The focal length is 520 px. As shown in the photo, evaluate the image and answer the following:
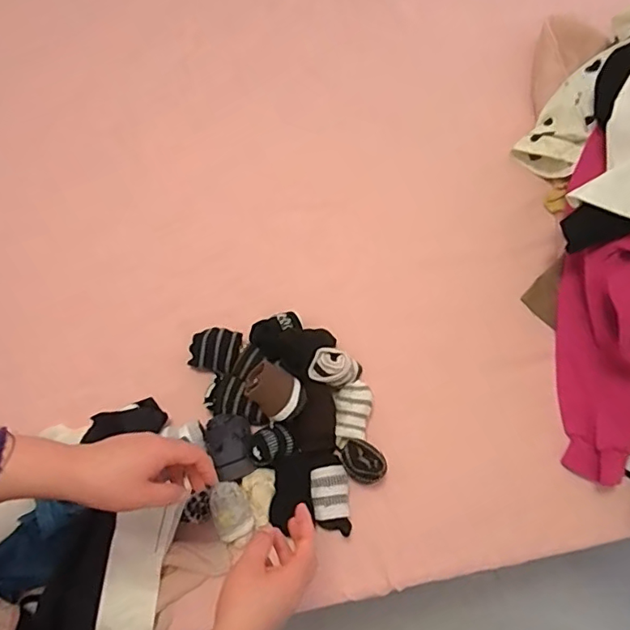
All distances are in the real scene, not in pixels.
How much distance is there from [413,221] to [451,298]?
0.504ft

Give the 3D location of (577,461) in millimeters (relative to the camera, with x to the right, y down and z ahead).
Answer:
(369, 207, 726)

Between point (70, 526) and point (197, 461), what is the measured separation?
280mm

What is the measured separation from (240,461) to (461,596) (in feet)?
3.171

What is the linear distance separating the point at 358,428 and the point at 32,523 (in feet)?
1.414

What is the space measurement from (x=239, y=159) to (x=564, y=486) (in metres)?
0.718

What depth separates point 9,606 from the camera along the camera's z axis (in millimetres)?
646

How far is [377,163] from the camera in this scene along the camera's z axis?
92.0cm

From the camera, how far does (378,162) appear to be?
920 millimetres

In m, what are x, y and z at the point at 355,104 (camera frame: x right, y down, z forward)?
(0.074, -0.390, 0.955)

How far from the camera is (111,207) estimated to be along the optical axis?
0.915 m

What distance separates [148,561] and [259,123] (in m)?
0.705

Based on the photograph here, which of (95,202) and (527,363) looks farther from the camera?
(95,202)

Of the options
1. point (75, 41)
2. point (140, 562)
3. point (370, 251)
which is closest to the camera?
point (140, 562)

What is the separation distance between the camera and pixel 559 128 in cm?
88.3

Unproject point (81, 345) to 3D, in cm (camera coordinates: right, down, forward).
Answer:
(-37.1, 4.8, 81.9)

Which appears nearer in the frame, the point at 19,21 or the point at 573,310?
the point at 573,310

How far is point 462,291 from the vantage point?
85.7 cm

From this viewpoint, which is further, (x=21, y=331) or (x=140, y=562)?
(x=21, y=331)

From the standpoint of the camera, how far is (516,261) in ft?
2.812

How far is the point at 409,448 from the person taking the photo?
753 mm

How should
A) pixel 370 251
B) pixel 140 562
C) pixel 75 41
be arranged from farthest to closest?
pixel 75 41
pixel 370 251
pixel 140 562

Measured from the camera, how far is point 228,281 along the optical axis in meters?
0.854
